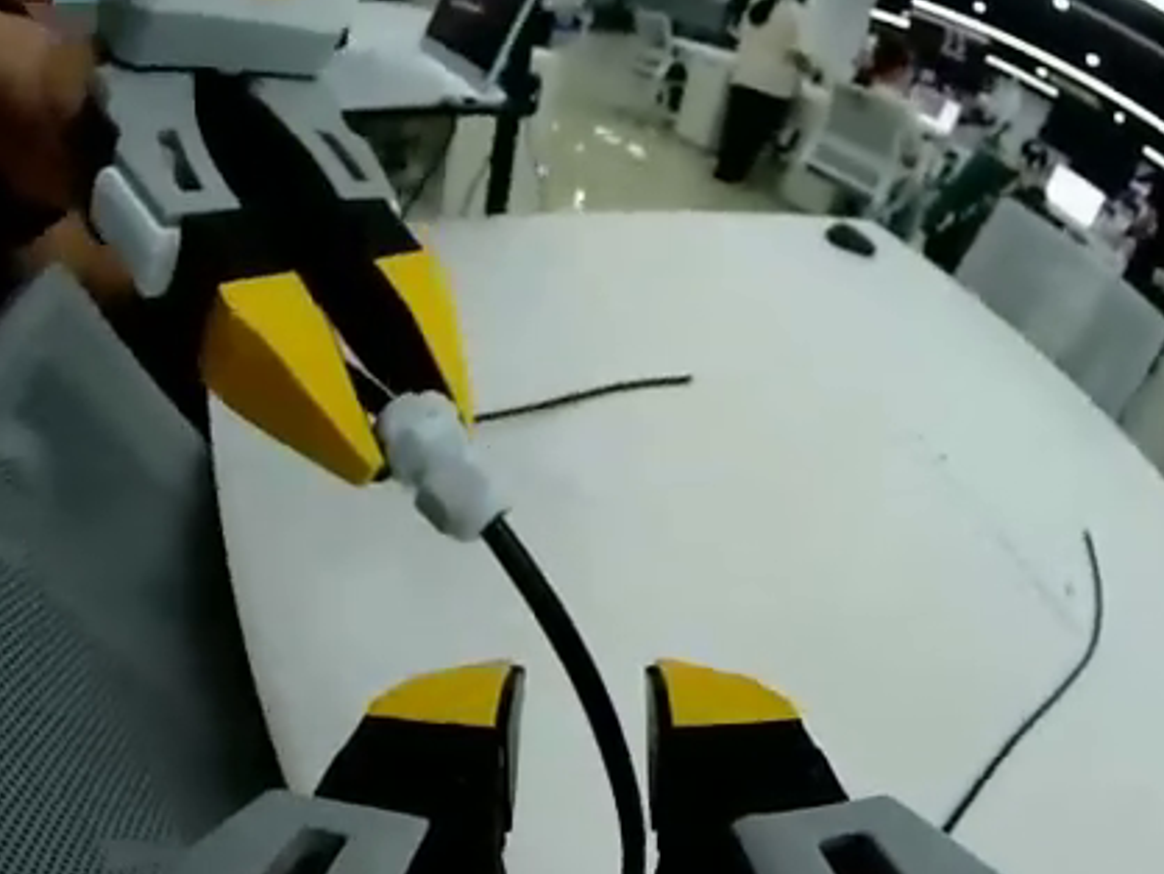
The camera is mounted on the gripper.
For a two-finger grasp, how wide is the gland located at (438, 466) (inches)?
0.7 inches
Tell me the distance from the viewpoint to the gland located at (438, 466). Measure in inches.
4.6 inches
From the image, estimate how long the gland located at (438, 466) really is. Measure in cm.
3.4 centimeters
